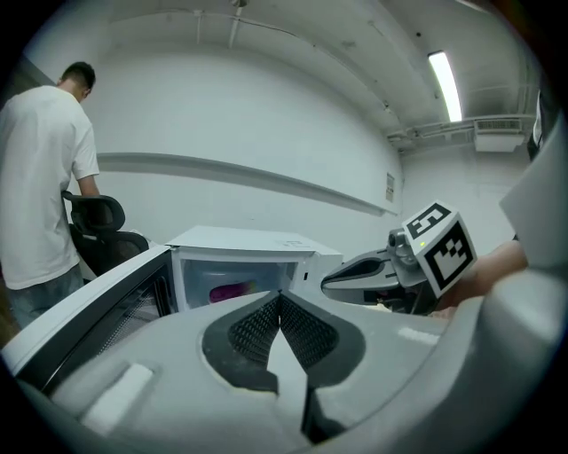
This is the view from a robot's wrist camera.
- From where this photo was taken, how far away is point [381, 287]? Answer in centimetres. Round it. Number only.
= 12
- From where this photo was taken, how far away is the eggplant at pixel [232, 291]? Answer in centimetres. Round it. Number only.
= 38
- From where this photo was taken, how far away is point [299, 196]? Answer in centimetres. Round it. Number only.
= 163
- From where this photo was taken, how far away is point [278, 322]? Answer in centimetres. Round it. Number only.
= 9
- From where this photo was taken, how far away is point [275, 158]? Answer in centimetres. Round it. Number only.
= 131
